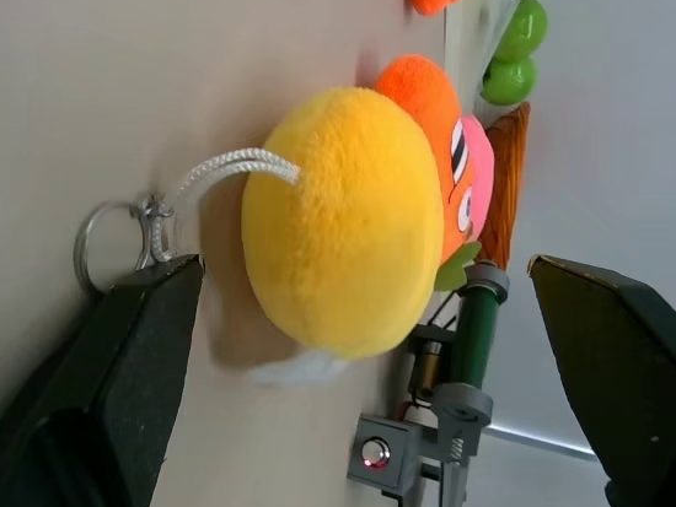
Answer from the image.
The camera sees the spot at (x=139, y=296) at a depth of 73 mm.
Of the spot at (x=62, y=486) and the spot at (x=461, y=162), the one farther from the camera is the spot at (x=461, y=162).
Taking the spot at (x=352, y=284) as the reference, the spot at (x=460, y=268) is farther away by 123 mm.
